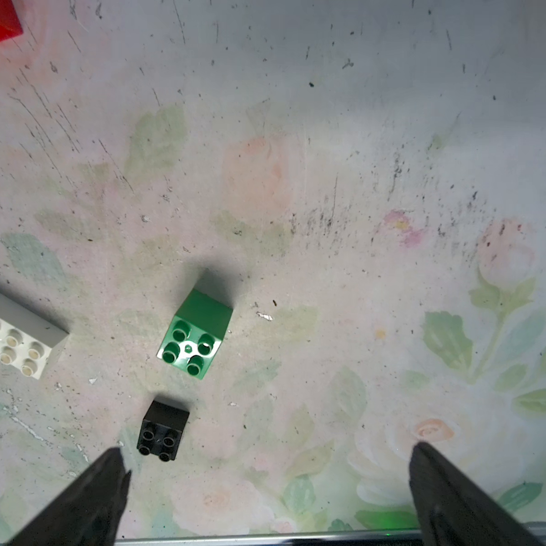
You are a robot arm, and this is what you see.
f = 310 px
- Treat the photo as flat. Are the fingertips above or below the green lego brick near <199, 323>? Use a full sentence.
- In the photo, the fingertips are below the green lego brick near <199, 323>.
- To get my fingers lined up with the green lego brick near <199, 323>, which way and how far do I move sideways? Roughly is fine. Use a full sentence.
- Centering the tool tip on the green lego brick near <199, 323> calls for a sideways translation of 0.04 metres to the left.
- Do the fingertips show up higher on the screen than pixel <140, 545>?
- Yes.
